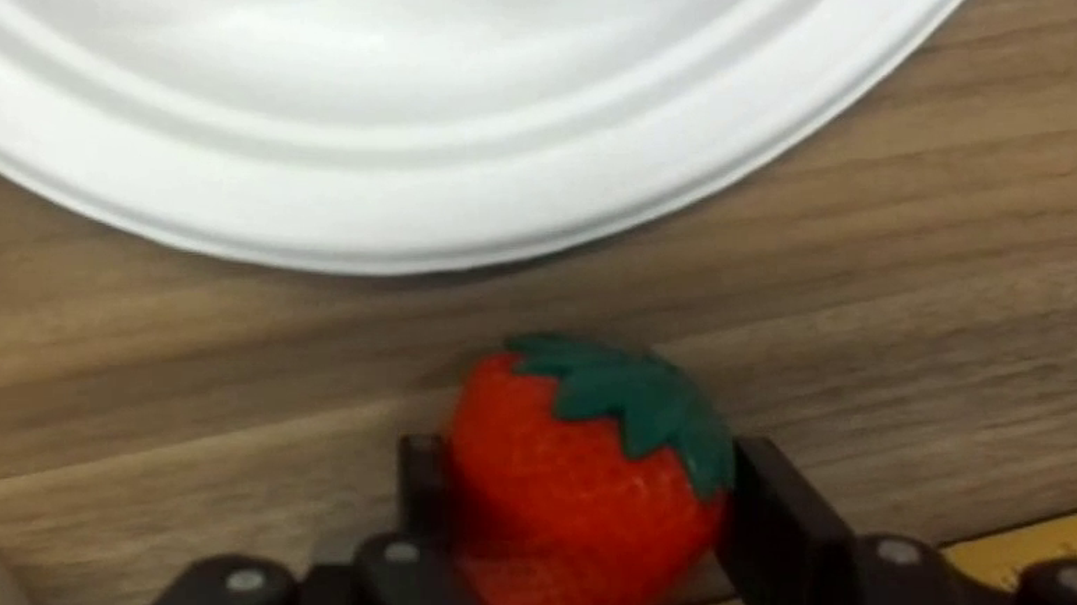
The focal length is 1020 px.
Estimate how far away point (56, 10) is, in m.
0.15
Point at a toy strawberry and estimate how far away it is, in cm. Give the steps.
Location: (583, 502)
Edges: (449, 461), (722, 520)
Apparent span = √((722 - 449)² + (520 - 461)²) = 279 px
Real span ≈ 4.1 cm
Distance = focal length · real span / apparent span = 1020 · 4.1 / 279 = 15.0 cm
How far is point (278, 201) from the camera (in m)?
0.15
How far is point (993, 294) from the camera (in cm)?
18.2
